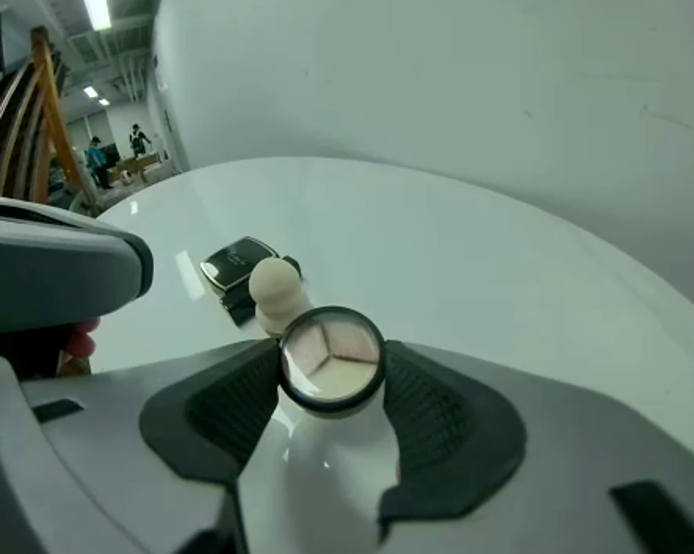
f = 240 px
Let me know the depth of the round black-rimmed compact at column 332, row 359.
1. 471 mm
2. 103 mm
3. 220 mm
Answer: 2. 103 mm
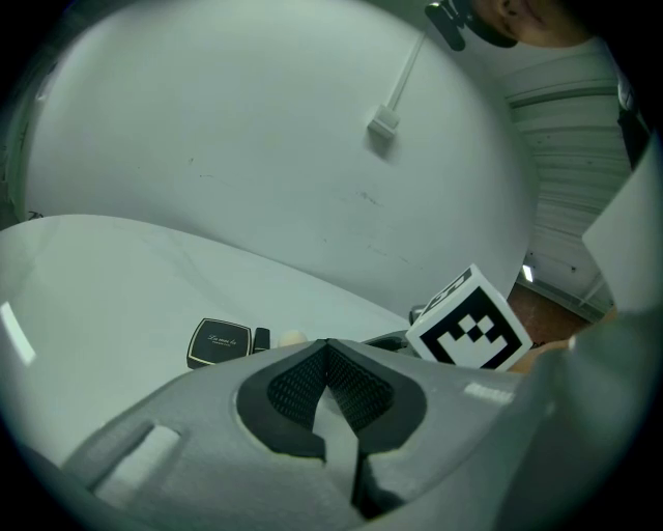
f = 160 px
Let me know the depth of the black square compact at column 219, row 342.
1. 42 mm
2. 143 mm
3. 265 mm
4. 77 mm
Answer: 2. 143 mm
